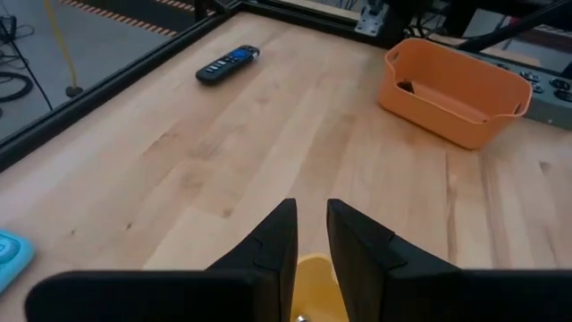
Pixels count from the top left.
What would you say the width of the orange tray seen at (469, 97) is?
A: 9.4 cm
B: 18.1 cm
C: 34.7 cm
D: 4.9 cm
B
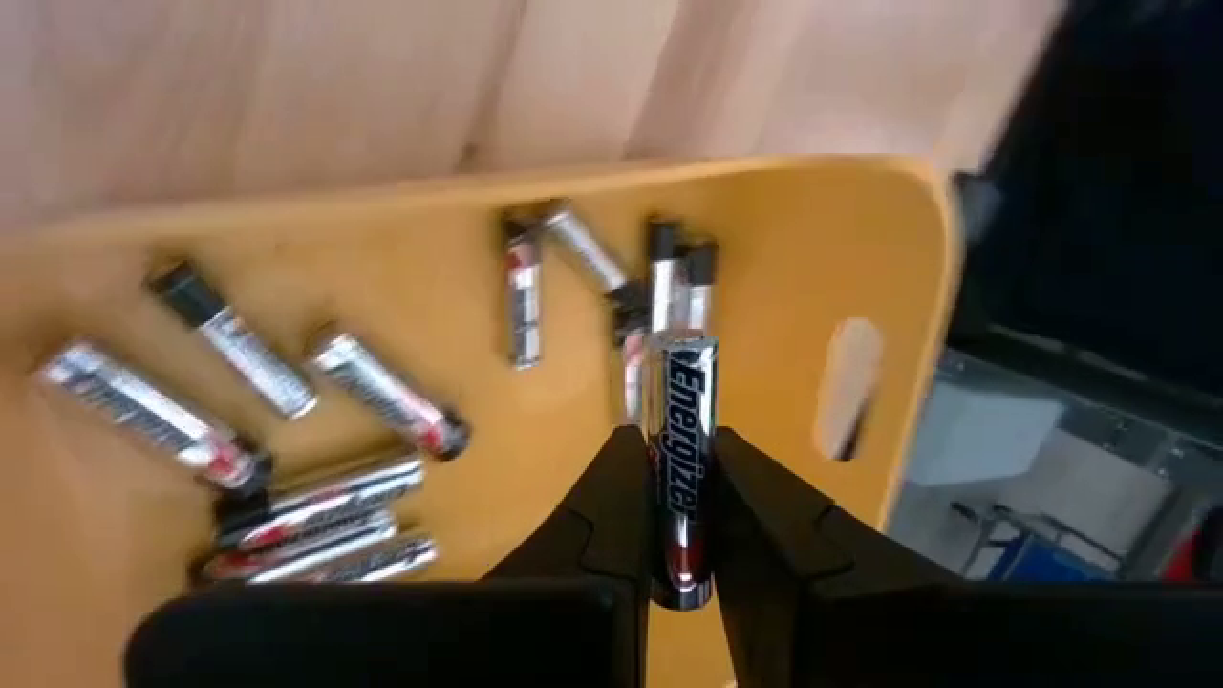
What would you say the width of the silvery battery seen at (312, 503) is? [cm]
1.4 cm
